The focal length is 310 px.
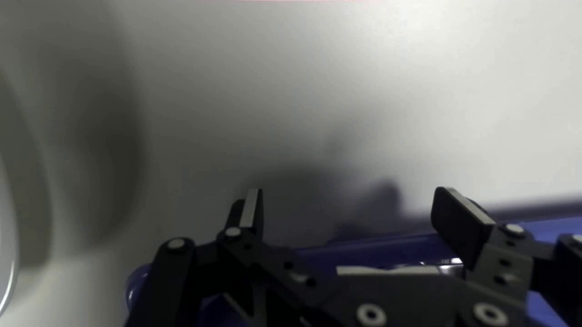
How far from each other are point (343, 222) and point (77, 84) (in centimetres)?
17.0

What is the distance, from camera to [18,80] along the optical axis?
0.555 feet

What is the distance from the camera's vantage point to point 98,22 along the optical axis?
16.2 centimetres

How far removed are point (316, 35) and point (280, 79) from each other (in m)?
0.030

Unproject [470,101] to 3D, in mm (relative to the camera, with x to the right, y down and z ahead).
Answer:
(102, -34, 173)

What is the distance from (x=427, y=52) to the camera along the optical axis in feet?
0.546

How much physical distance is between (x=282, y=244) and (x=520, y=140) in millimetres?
151

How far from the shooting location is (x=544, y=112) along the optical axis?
0.175 metres

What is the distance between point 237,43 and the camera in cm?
16.5

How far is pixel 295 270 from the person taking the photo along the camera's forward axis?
0.290 feet

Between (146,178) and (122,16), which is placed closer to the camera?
(122,16)

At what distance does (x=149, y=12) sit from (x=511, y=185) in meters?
0.225

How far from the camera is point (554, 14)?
16.2cm

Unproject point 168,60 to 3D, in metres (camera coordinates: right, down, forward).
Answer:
(-0.063, -0.055, 0.167)

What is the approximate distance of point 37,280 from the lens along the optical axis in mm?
198

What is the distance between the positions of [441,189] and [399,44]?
0.079 meters

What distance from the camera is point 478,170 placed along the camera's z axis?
7.18 inches

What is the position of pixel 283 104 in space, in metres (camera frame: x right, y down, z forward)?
(-0.002, -0.033, 0.173)

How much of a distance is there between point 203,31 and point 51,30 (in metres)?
0.080
